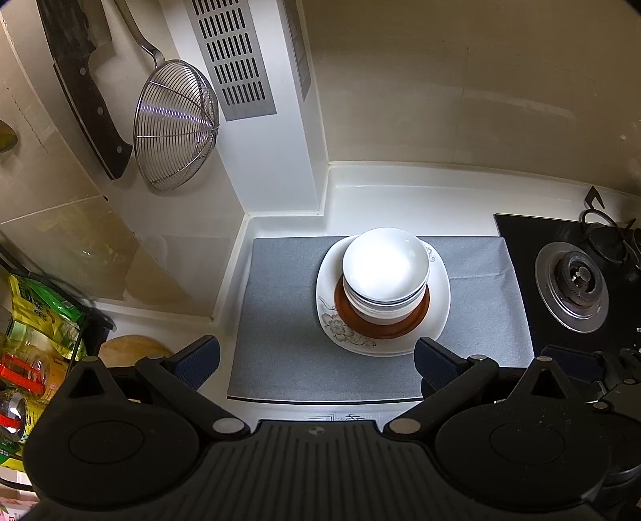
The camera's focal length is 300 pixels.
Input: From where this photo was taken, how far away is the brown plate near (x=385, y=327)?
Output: Roughly 16.6 inches from the viewpoint.
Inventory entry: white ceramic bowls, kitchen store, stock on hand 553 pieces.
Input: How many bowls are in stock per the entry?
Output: 553 pieces
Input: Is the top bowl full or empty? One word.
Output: Empty
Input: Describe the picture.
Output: A black gripper reaches over a kitchen counter where white bowls are stacked on a brown plate and a floral plate on a grey mat, with a stove to the right and a strainer and knife hanging at the upper left.
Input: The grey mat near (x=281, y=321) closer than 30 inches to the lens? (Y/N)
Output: Y
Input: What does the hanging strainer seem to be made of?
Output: Metal wire mesh
